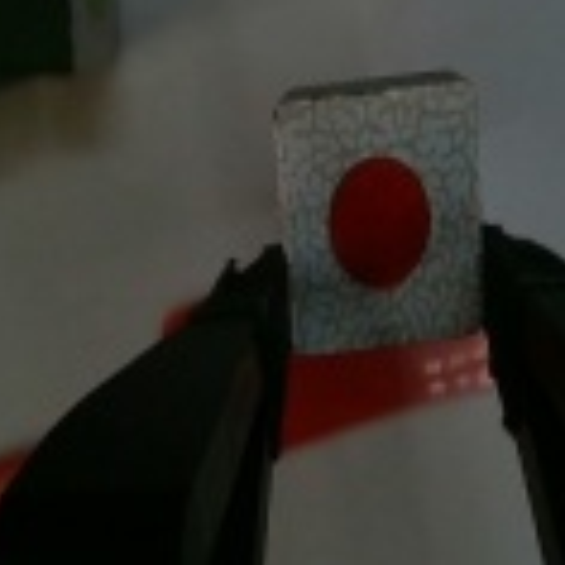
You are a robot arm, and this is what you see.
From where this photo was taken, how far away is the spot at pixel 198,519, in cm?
7.9 centimeters
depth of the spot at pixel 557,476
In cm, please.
11.4 centimeters
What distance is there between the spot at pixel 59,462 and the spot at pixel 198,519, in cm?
1.6 centimeters
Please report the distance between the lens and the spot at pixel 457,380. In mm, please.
206 millimeters
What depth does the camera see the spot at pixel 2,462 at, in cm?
22.5 centimeters
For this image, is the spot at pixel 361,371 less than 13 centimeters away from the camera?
no
